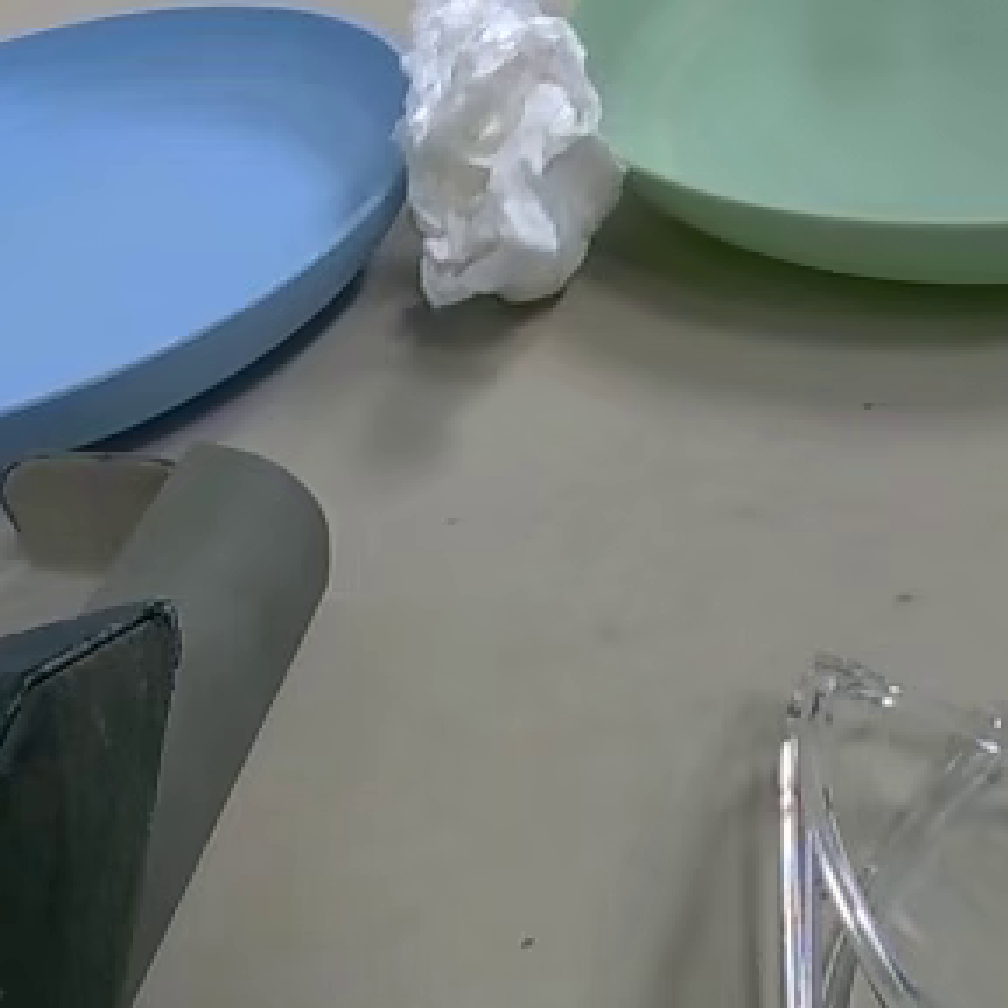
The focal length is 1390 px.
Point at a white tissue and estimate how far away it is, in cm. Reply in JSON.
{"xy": [516, 180], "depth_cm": 27.8}
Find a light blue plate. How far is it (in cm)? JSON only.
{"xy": [1, 257], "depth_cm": 33.2}
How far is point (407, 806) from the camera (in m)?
0.195
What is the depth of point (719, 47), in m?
0.354
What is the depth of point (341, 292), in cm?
29.6
